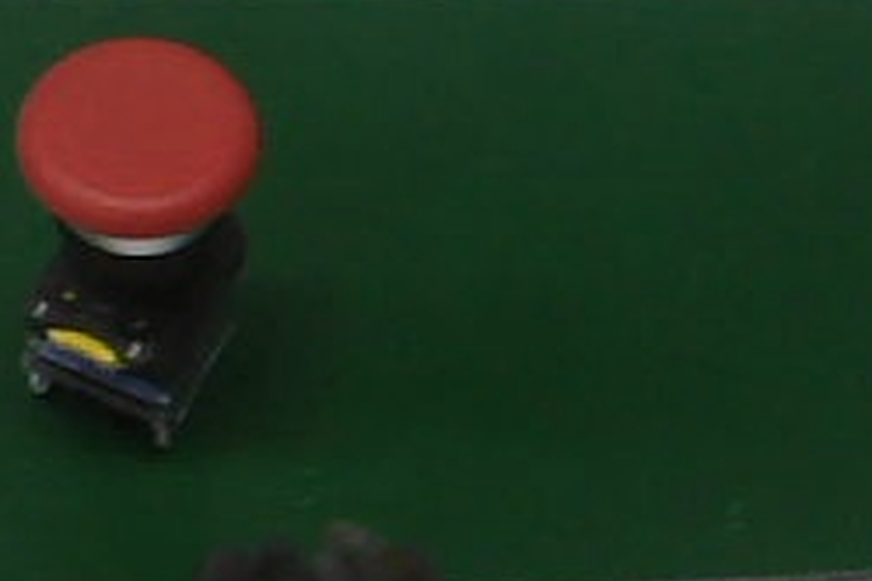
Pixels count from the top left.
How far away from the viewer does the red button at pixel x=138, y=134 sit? about 275 millimetres
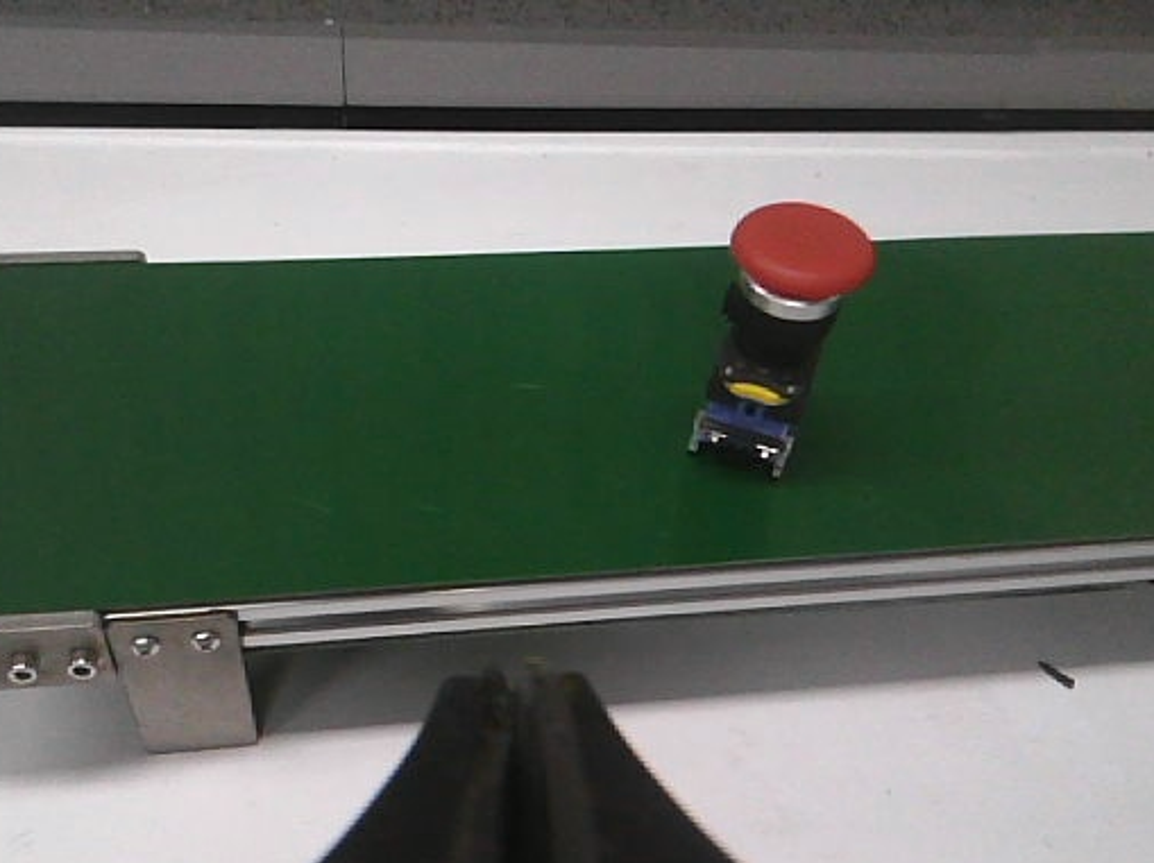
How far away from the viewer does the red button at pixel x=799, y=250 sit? about 292 millimetres
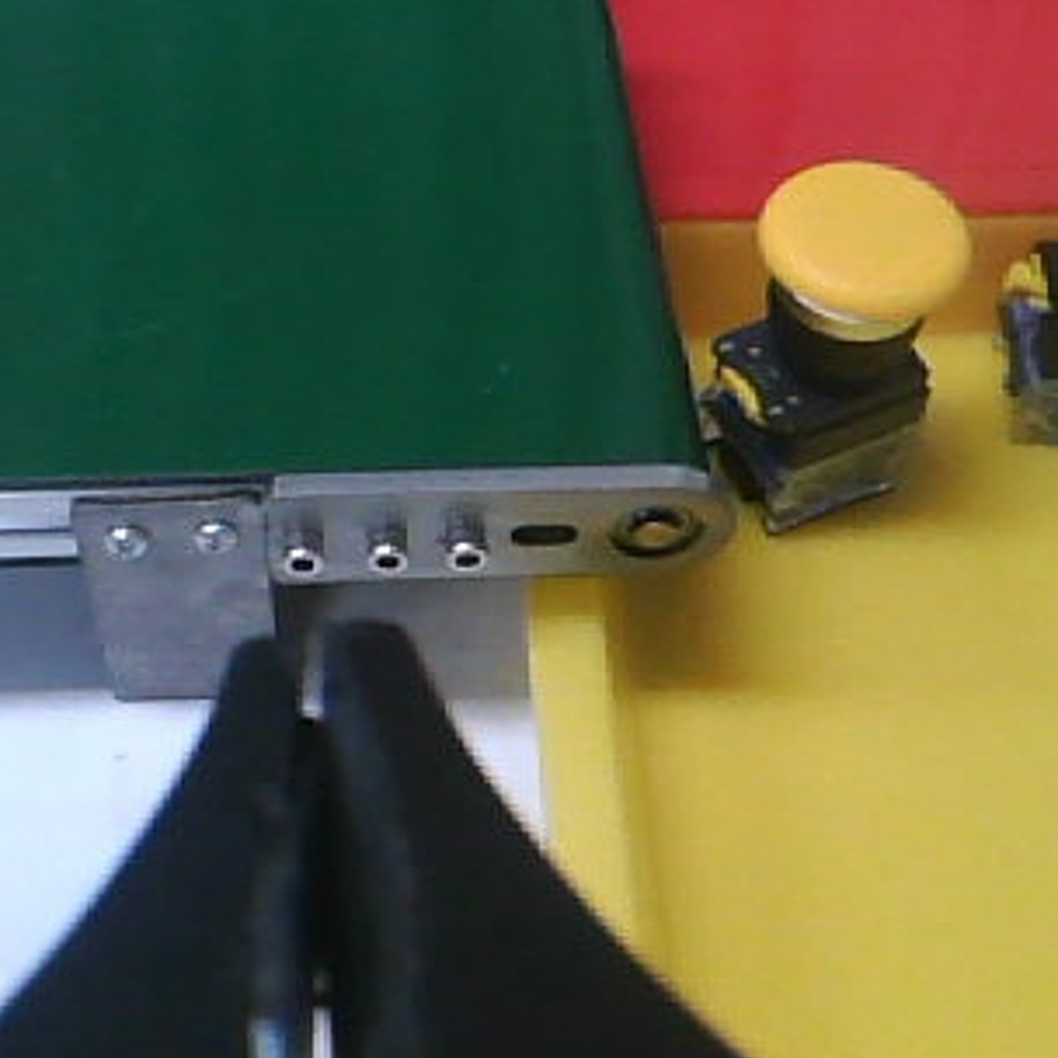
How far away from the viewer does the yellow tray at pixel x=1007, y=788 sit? about 325 millimetres
